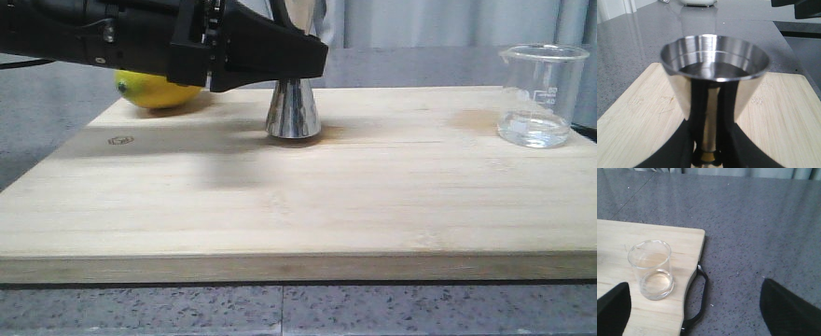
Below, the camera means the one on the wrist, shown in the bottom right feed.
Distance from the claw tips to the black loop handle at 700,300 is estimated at 15 centimetres.
